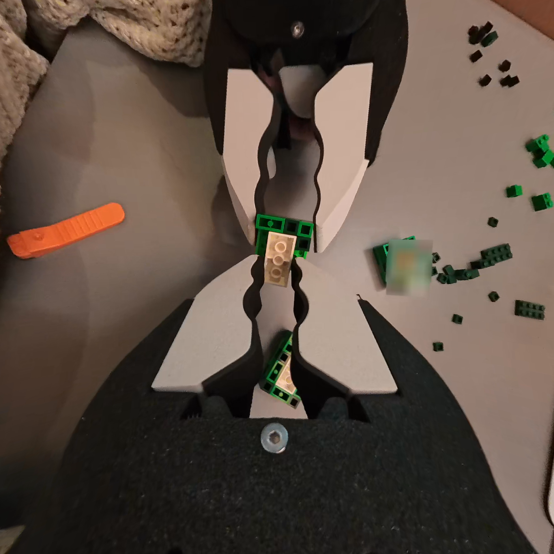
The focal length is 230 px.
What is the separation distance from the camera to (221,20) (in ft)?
0.38

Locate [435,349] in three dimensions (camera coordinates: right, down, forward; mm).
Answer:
(149, 68, 218)

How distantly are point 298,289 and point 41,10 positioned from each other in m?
0.27

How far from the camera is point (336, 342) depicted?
0.249ft

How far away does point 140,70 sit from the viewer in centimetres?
18.7

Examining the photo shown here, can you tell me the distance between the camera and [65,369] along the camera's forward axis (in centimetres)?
16.7

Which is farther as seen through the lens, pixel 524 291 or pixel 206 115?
pixel 524 291

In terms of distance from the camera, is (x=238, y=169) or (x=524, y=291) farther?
(x=524, y=291)

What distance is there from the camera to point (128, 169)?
0.18 meters

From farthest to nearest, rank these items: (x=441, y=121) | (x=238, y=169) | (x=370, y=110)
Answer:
1. (x=441, y=121)
2. (x=238, y=169)
3. (x=370, y=110)

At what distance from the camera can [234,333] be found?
0.08 metres

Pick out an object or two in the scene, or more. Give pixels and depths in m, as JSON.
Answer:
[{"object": "orange brick separator", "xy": [66, 230], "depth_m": 0.167}, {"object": "grey table", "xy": [150, 150], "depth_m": 0.185}, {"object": "white three-stud brick", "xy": [277, 260], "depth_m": 0.137}]

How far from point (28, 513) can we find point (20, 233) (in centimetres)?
19.0

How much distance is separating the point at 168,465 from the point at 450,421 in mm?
64

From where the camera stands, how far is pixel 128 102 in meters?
0.18

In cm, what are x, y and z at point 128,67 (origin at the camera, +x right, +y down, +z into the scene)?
(-11.9, -16.7, 18.6)

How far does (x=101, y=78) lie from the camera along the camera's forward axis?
182 millimetres

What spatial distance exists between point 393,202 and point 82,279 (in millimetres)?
269
